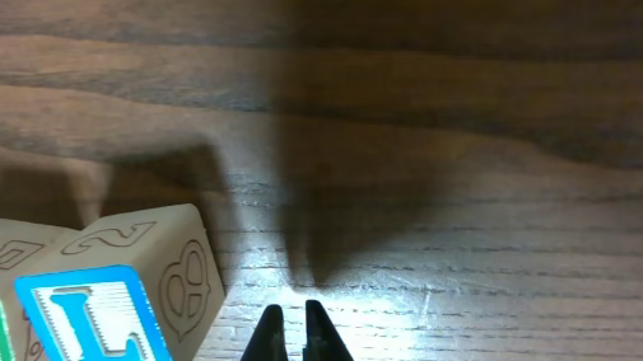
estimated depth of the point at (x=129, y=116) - 3.8 inches
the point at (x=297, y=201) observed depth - 3.9 inches
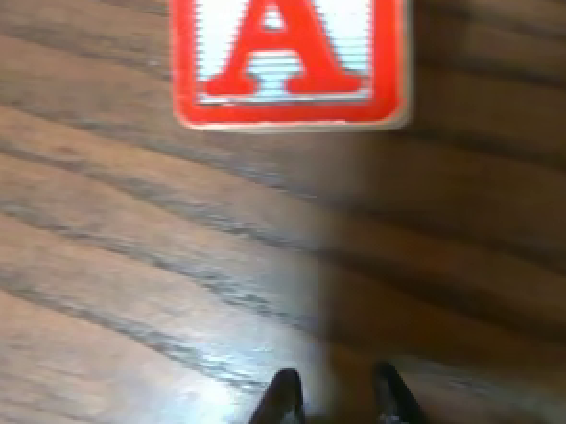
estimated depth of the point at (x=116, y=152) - 4.6 inches
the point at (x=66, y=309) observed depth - 4.8 inches
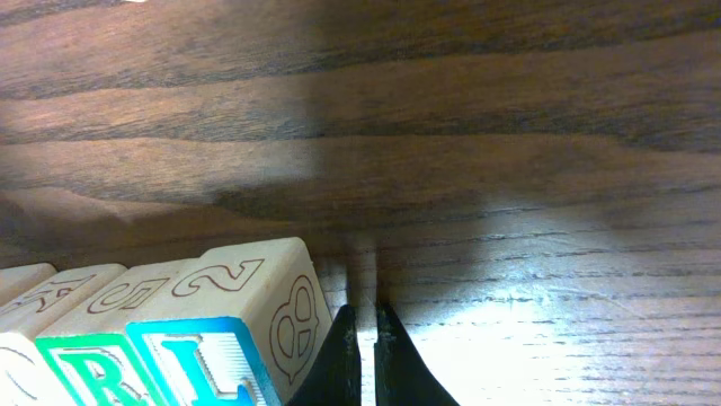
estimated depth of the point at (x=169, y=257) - 4.2 inches
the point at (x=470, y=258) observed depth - 3.3 inches
